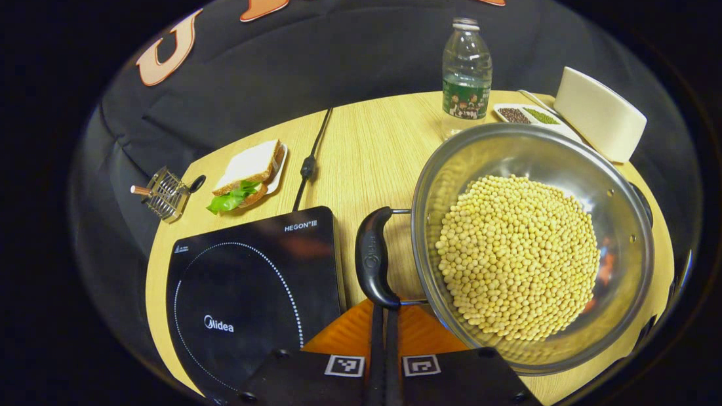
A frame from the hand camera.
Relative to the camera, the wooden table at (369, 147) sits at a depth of 26.5 cm.
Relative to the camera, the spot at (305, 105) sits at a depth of 40.5 cm.
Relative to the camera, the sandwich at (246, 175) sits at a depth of 22.4 cm.
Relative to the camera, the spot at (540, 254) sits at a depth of 11.0 cm.
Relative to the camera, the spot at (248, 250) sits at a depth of 14.6 cm.
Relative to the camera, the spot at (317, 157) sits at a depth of 27.3 cm.
